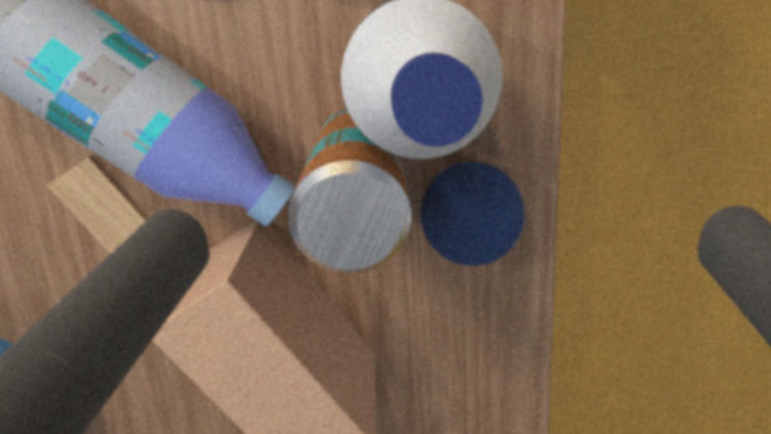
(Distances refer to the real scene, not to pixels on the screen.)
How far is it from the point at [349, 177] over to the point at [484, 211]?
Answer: About 11 cm
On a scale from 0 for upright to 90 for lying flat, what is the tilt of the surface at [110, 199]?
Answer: About 90 deg
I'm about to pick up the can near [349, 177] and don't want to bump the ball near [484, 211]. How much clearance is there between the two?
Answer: About 2 cm
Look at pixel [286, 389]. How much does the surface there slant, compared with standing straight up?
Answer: About 90 deg
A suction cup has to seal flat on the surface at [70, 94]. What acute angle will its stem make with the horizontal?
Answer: About 88 deg
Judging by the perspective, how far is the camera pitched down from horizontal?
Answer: About 68 deg
